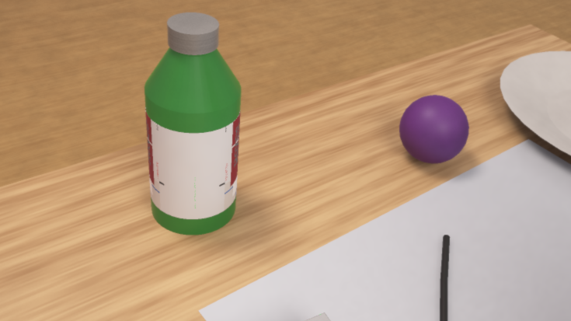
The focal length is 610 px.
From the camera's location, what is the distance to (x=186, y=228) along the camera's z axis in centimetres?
42.0

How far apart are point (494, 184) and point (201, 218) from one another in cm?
24.3

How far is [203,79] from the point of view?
364mm

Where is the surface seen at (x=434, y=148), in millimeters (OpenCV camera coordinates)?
(118, -10, 481)

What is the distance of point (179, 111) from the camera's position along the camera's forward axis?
0.364 metres

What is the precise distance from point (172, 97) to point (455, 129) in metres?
0.231

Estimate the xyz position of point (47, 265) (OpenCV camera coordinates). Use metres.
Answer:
(-0.150, 0.066, 0.393)

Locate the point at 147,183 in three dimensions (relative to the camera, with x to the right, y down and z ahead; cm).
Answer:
(-10.3, 1.7, 46.4)

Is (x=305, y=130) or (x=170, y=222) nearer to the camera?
(x=170, y=222)

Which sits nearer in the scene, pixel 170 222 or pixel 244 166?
pixel 170 222

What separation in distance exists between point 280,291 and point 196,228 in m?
0.074

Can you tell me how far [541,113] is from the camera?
0.582 m

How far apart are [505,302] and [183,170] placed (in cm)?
22.6

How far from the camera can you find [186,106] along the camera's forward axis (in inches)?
14.31

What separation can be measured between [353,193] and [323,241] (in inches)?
2.37

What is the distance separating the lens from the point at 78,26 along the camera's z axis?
7.274 ft

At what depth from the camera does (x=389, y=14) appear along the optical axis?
8.400 ft

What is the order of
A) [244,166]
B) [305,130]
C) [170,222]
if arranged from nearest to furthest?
1. [170,222]
2. [244,166]
3. [305,130]

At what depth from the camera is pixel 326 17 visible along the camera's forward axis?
8.125 ft

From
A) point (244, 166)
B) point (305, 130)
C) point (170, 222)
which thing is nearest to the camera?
point (170, 222)

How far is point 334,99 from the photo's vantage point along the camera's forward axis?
1.912 ft

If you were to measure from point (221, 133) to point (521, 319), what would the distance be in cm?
22.4
